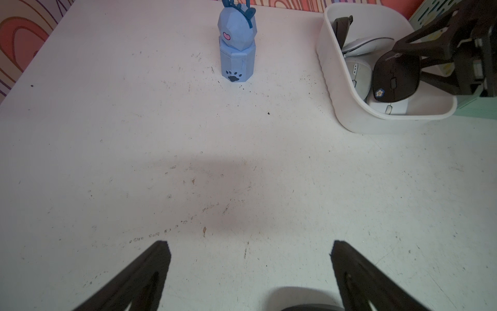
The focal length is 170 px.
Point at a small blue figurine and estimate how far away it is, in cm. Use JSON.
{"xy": [237, 26], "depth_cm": 24.1}
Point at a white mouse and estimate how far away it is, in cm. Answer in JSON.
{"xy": [359, 68], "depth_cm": 29.9}
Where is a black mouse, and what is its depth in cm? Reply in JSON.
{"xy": [397, 67], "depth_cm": 27.5}
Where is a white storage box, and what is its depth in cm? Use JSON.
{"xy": [432, 105], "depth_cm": 27.3}
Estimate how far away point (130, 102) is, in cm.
28.3
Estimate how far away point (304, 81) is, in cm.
33.0
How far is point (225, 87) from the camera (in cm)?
31.1
